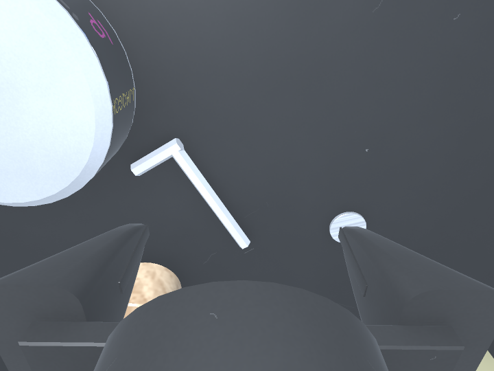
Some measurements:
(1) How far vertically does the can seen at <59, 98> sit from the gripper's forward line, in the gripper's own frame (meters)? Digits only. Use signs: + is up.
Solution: +0.045
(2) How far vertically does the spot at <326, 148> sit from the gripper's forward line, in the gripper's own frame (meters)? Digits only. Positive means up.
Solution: +0.014
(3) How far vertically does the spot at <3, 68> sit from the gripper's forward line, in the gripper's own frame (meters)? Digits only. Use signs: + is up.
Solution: +0.054
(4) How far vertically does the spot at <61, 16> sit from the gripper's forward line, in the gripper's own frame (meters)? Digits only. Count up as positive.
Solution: +0.069
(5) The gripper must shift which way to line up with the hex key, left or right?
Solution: left
